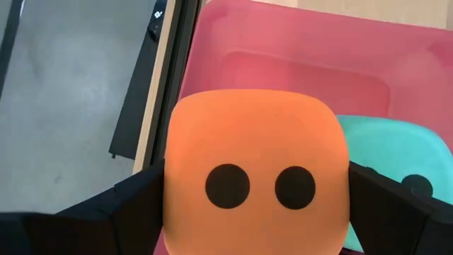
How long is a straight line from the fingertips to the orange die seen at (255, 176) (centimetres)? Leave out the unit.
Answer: 2.4
